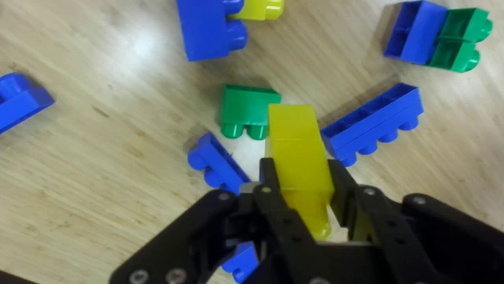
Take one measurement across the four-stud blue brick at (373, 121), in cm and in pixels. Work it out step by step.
Real span ≈ 5.7 cm
Edge pixels: (364, 105), (386, 142)
Span in pixels = √((386 - 364)² + (142 - 105)²) = 43 px
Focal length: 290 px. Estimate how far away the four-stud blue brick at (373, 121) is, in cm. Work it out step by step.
Depth = focal length × real span / span in pixels = 290 × 5.7 / 43 = 38.4 cm
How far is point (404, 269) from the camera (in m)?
0.07
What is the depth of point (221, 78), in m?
0.33
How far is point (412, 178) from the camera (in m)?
0.45
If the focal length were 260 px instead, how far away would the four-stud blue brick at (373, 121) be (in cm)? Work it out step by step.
Depth = focal length × real span / span in pixels = 260 × 5.7 / 43 = 34.5 cm
